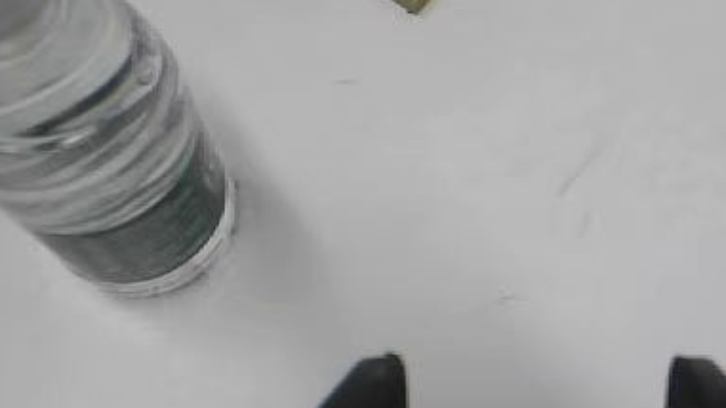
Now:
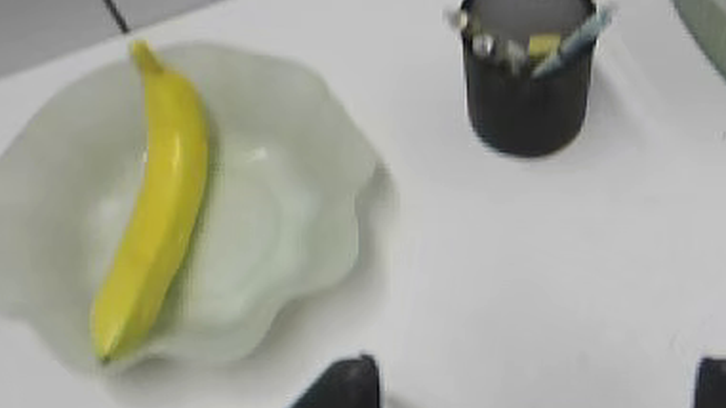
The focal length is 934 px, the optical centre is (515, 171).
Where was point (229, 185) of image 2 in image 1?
out of view
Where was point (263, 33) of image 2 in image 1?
out of view
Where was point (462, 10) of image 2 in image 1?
out of view
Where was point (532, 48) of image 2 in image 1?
out of view
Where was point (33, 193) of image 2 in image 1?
out of view
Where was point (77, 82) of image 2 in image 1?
out of view
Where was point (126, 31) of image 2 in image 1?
out of view
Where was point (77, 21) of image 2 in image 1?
out of view
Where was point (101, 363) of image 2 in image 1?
out of view
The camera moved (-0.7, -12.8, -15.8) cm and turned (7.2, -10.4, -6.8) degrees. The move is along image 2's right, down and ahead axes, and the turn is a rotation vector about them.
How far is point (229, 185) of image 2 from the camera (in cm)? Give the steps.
Same point in image 1: out of view, so can't triangulate
Depth ≈ 58.7 cm
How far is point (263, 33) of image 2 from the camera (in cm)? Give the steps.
Same point in image 1: out of view, so can't triangulate
Depth ≈ 64.5 cm
